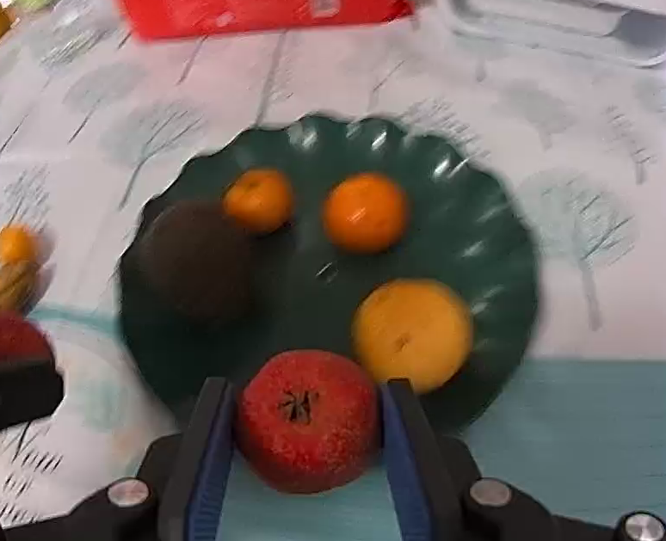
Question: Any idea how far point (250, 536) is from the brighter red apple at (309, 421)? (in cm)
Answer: roughly 16.0 cm

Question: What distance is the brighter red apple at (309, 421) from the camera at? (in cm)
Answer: roughly 10.8 cm

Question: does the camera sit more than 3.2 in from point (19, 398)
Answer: yes

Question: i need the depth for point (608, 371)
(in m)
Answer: roughly 0.266 m

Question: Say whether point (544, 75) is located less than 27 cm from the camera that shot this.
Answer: no

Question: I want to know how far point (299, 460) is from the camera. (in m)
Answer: roughly 0.106 m

